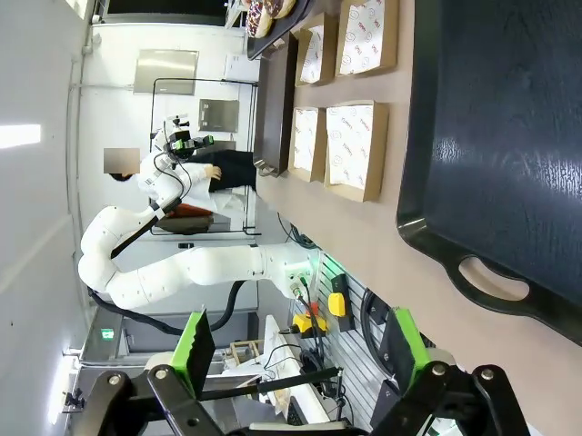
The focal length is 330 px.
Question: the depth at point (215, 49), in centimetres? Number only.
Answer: 390.6

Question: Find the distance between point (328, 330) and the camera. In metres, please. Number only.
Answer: 0.937

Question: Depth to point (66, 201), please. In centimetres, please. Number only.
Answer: 336.2

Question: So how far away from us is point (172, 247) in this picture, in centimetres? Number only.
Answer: 434.8

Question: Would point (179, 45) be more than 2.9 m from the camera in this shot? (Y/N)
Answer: Y.

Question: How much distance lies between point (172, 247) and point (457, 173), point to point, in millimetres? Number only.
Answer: 4441

